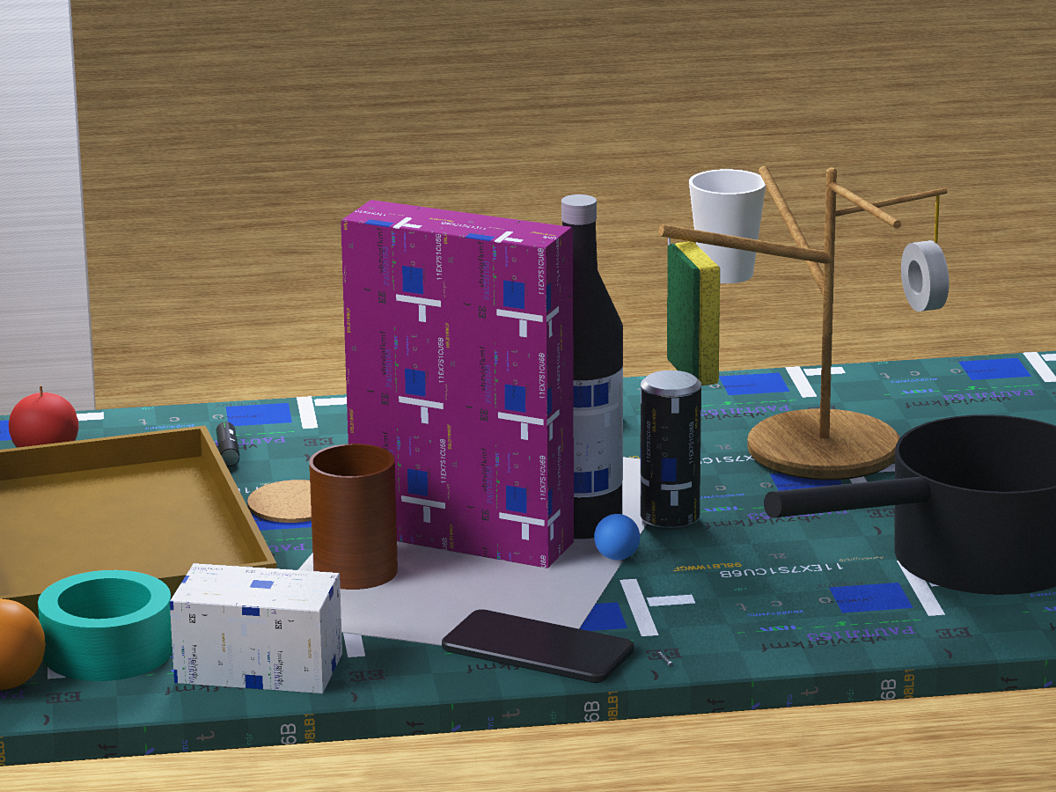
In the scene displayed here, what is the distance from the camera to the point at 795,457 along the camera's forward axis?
9.809 feet

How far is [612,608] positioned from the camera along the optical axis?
273.3cm

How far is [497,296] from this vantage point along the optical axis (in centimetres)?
272.7

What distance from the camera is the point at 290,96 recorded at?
20.868 feet

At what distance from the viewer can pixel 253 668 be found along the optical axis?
2.596 m

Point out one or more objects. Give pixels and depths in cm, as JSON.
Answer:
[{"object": "phone", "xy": [538, 645], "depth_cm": 265.0}]

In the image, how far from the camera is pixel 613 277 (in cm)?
539.8

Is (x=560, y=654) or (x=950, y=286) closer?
(x=560, y=654)

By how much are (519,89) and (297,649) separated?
3894 millimetres

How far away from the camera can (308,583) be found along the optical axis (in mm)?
2612

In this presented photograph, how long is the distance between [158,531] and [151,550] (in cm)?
4.0

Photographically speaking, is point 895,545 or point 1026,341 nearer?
point 895,545

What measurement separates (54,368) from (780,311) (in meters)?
1.272

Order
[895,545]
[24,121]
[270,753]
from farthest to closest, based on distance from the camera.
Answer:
[24,121] > [270,753] > [895,545]

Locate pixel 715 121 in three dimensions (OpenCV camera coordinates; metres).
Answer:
(0.357, -0.523, 6.188)

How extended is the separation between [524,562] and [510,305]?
0.236m

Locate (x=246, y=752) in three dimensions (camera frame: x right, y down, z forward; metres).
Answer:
(-0.336, 0.427, 3.893)

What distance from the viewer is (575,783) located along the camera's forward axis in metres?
3.816
